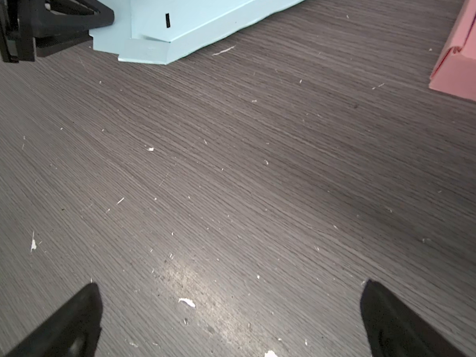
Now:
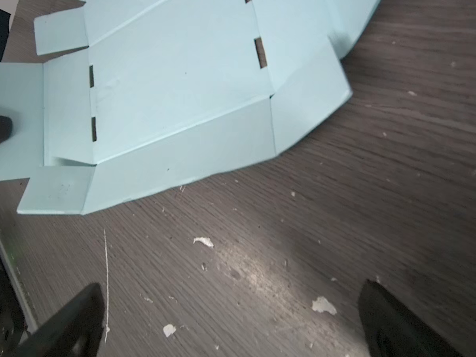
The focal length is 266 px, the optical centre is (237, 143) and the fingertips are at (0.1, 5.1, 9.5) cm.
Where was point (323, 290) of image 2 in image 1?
[273, 345]
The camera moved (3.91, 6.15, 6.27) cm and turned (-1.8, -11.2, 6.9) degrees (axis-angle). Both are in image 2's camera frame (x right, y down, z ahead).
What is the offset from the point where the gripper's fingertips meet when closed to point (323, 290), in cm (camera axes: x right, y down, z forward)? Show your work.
Match in image 1: (273, 345)
Lens distortion: small, but non-square pixels can throw off triangulation
Depth by eye ≈ 12.6 cm
Right of the camera ≈ 4.1 cm
Down from the camera ≈ 6.5 cm
Offset = (right, down, depth) − fingertips = (4.1, 6.5, 12.6) − (0.1, 5.1, 9.5) = (4.0, 1.4, 3.1) cm
Would closing now pinch that exact spot? no
